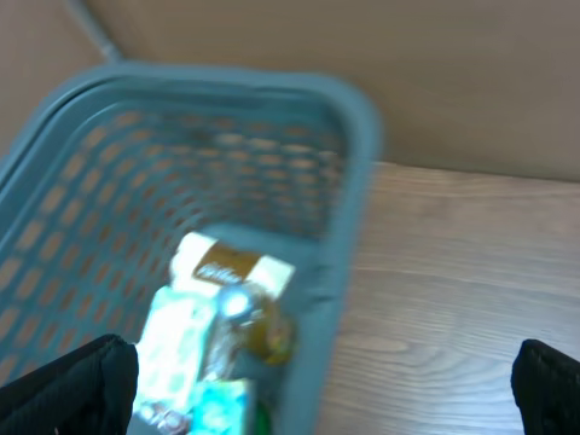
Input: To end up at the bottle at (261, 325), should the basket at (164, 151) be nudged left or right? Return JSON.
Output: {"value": "right"}
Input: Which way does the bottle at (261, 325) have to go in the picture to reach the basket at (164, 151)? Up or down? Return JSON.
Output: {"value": "up"}
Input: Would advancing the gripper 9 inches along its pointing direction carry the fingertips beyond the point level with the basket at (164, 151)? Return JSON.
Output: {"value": false}
